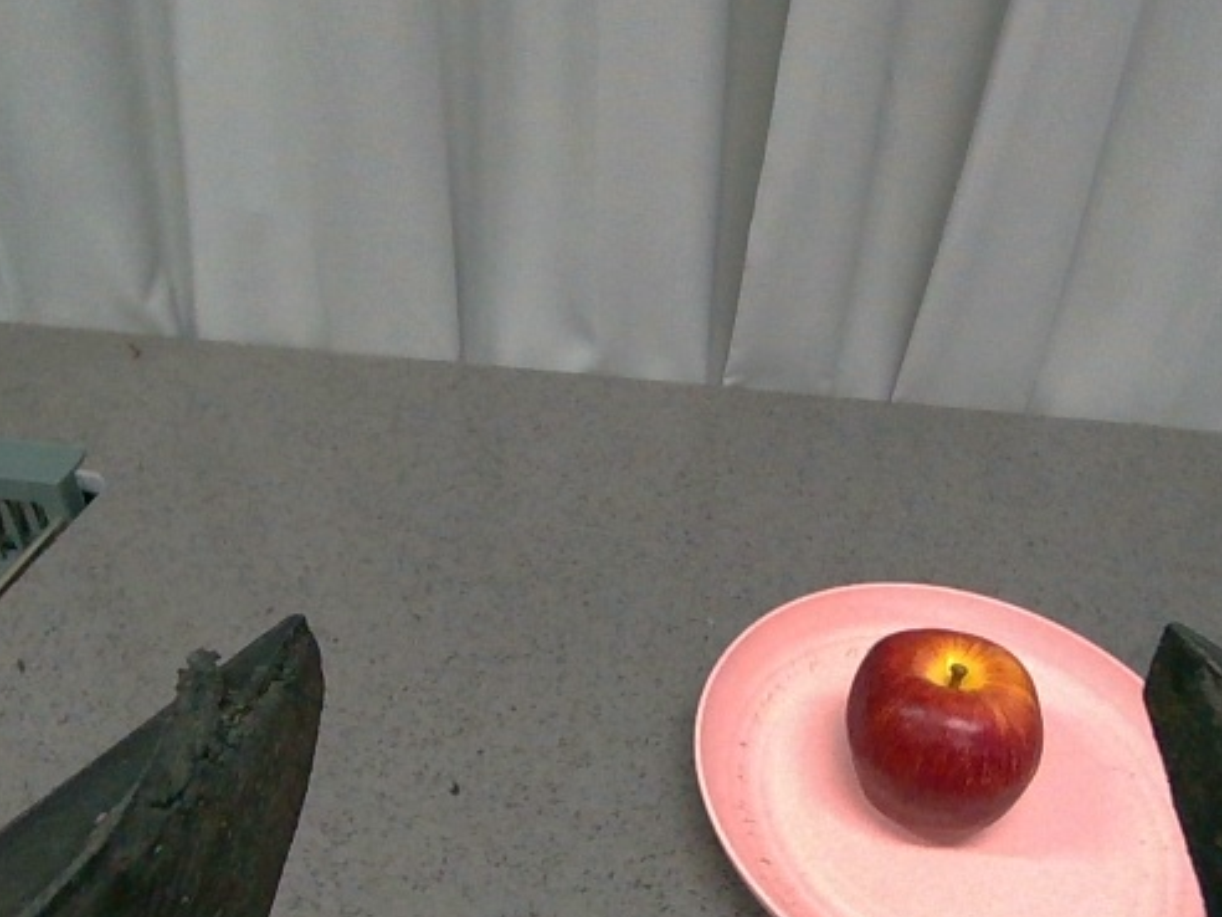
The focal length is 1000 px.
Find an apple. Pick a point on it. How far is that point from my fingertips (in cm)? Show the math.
Where the fingertips would meet: at (734, 653), depth ≈ 10.2 cm
Apple: at (942, 704), depth ≈ 38.4 cm
Forward = object depth - fingertip depth = 38.4 - 10.2 = 28.2 cm
Right of the fingertips ≈ 11.0 cm
Down from the fingertips ≈ 7.1 cm
Total distance = √(forward² + right² + down²) = √(28.2² + 11.0² + 7.1²) = 31.1 cm
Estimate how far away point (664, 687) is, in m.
0.487
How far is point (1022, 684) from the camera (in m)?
0.394
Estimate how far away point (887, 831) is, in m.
0.413
